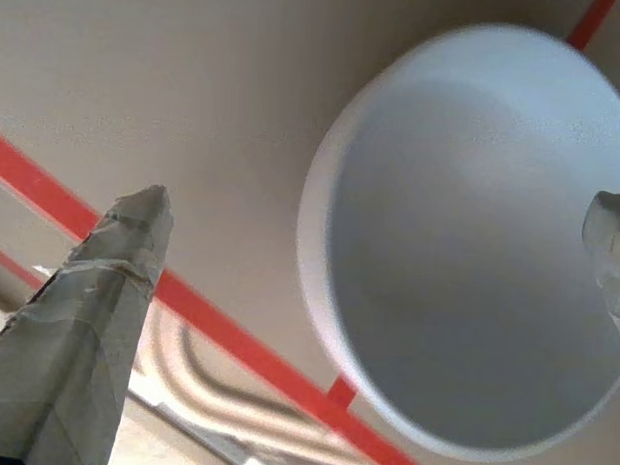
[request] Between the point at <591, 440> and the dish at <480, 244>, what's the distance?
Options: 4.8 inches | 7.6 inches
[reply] 4.8 inches
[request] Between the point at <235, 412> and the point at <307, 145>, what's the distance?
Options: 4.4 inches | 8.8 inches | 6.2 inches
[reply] 6.2 inches
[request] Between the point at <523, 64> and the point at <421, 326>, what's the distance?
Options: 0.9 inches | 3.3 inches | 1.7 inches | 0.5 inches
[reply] 3.3 inches
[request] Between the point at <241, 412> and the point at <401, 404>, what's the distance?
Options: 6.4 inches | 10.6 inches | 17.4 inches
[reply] 6.4 inches
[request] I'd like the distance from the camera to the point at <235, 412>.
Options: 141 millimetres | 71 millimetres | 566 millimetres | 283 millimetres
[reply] 283 millimetres
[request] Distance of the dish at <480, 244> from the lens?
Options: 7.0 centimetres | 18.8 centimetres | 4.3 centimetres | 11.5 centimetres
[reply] 18.8 centimetres
